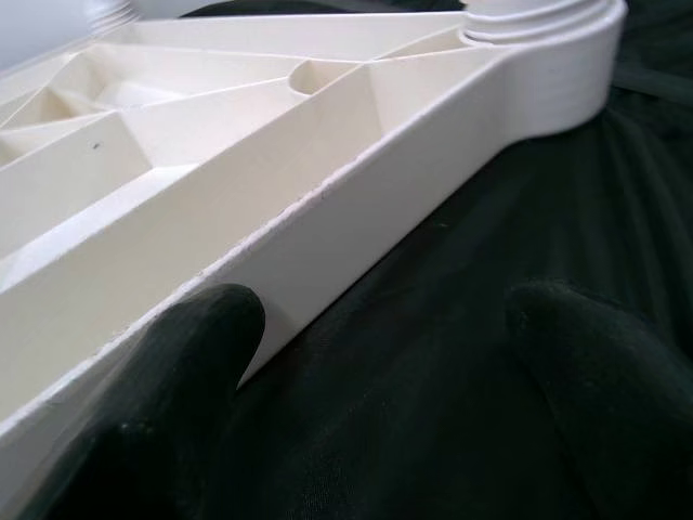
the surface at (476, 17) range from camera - 14 centimeters
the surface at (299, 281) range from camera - 11 centimeters
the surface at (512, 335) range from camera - 9 centimeters
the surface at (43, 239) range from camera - 20 centimeters
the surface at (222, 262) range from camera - 9 centimeters
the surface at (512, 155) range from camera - 16 centimeters
